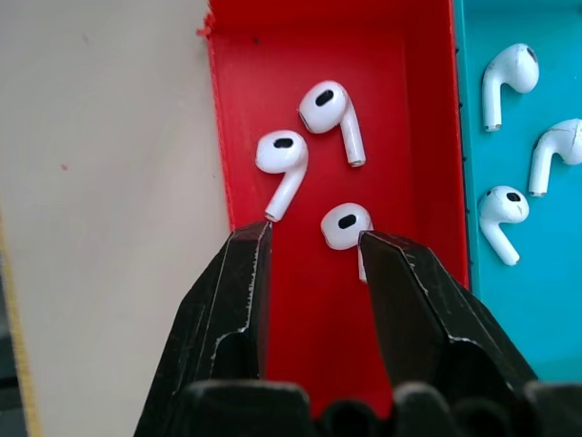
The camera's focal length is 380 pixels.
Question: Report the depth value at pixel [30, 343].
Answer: ~131 mm

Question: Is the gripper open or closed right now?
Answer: The gripper is open, with a clear gap between its two jaws.

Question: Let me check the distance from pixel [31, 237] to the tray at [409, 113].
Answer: ~144 mm

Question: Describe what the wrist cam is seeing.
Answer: Two black gripper jaws reach in from the bottom over a red tray holding three white wireless earbuds. To the right is a blue tray with three more white earbuds. A pale, off-white surface fills the left side.

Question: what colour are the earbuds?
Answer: White with black oval patches

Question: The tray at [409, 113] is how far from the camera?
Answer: ~145 mm

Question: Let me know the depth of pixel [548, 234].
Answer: ~155 mm

